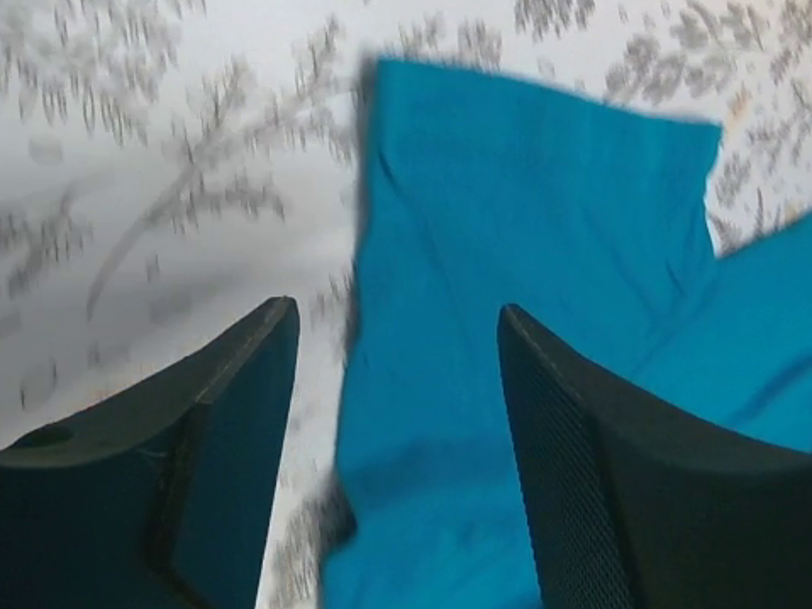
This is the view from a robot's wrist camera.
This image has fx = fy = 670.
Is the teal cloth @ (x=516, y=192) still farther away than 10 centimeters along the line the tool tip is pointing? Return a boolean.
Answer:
false
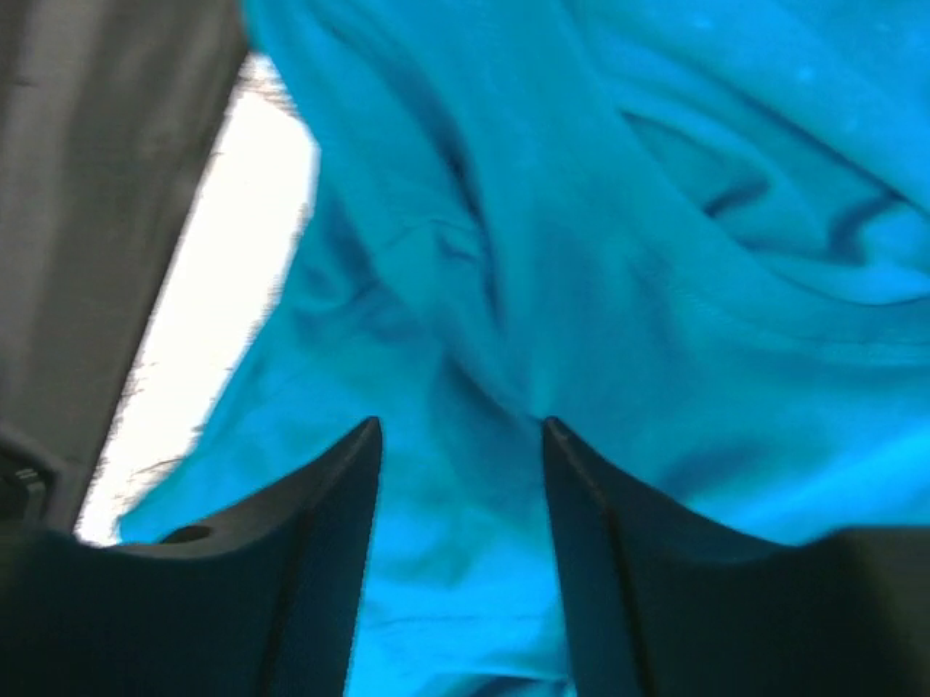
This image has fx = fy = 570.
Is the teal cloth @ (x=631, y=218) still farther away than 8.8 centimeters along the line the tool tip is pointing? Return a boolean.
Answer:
false
